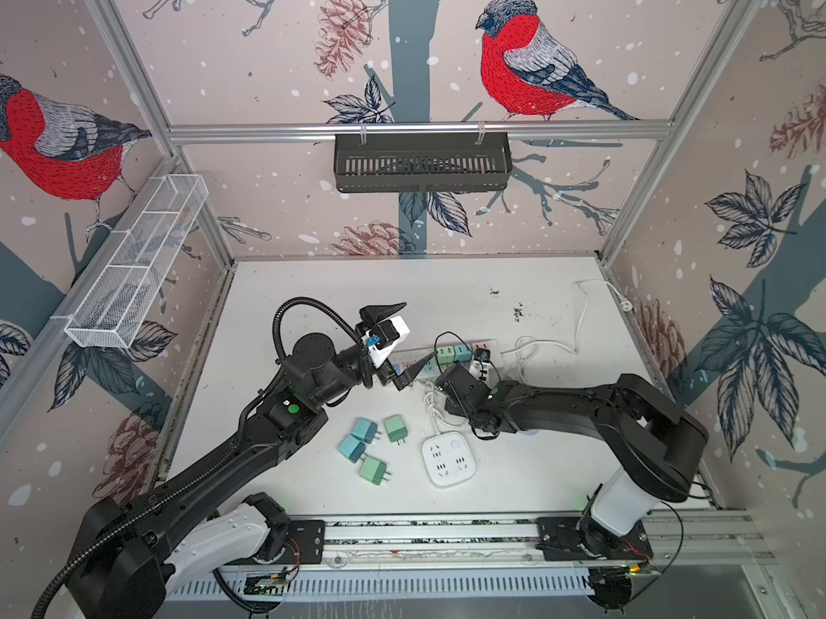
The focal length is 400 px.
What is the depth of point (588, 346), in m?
1.03
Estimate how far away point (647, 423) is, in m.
0.52
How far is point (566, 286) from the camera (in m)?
1.16
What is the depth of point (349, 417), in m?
0.91
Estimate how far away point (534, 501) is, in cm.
80.6
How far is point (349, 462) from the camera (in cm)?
84.5
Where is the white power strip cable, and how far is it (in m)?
(626, 305), 1.144 m
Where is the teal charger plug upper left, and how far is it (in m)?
(366, 430), 0.861 m
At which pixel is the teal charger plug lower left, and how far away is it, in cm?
(353, 448), 84.0 cm
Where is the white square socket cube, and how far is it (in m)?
(448, 457), 0.824 m
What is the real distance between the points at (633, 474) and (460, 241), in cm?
85.5
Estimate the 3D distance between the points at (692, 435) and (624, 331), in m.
0.63
